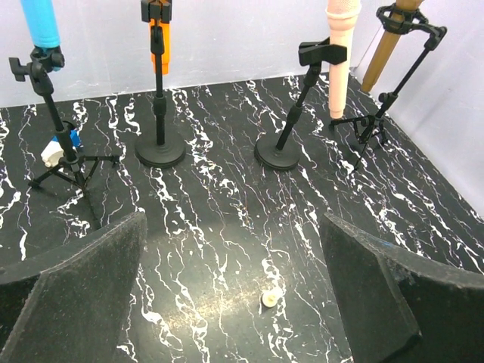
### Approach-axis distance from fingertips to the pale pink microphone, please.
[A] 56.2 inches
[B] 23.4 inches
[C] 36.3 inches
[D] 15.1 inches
D

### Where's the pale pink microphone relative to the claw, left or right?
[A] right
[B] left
A

